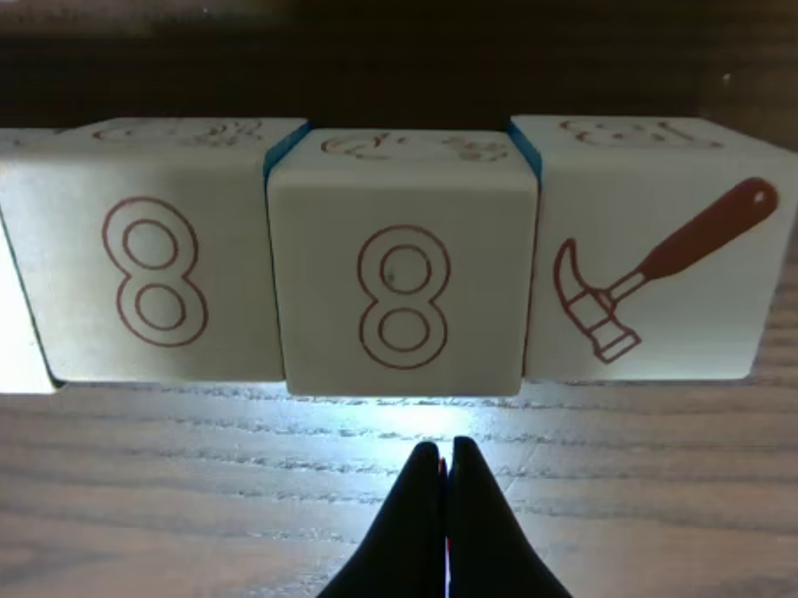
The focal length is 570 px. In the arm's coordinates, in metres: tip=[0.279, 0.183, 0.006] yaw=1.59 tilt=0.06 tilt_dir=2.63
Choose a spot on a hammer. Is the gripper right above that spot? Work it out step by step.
Hammer: at (746, 204)
Spot straight below the gripper: (431, 424)
Gap right in the picture: about 0.035 m
Gap up in the picture: about 0.052 m
Picture right, in the arm's axes = (cos(yaw), sin(yaw)) = (cos(1.59), sin(1.59)) = (-0.019, 1.000)
Picture up, in the arm's axes = (-sin(yaw), cos(yaw)) = (-1.000, -0.019)
Move = gap right * picture right + gap up * picture up = 0.035 * (-0.019, 1.000) + 0.052 * (-1.000, -0.019) = (-0.053, 0.034) m
New position = tip + move = (0.279, 0.183) + (-0.053, 0.034) = (0.226, 0.217) m
Length of the move = sqrt((-0.053)^2 + 0.034^2) = 0.063 m
Lined up (within 0.02 m)? 0.063 >= 0.02, so no
